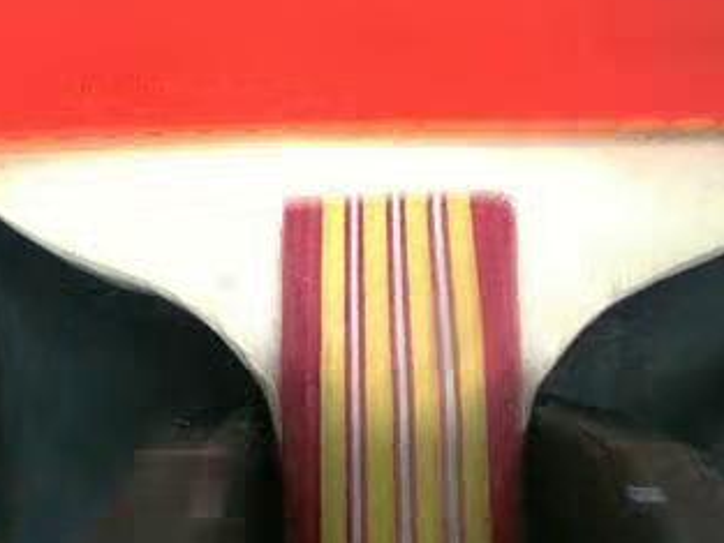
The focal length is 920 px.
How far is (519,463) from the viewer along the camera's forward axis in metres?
0.086

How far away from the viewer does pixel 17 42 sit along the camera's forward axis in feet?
0.317

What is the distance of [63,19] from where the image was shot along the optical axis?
0.098 m

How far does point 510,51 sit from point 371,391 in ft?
0.132

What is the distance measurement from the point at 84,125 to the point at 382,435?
0.046 m

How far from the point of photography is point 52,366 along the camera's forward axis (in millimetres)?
103

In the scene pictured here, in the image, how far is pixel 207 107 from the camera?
0.321ft

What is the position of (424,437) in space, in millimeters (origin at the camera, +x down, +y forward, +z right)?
(16, 85, 6)

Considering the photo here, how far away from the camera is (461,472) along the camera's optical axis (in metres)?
0.084

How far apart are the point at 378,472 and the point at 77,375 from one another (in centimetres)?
3.9

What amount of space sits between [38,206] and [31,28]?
2.0 cm

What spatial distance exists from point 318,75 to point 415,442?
0.133ft

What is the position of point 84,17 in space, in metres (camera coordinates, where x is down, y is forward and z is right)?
(-0.028, 0.098, -0.030)

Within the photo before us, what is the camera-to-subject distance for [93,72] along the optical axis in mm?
97

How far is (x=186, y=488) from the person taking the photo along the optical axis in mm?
70

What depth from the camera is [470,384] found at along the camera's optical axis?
0.088 metres

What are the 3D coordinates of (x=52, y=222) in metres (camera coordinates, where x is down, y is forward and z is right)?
(-0.005, 0.094, -0.033)

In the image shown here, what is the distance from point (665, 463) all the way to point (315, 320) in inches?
1.35
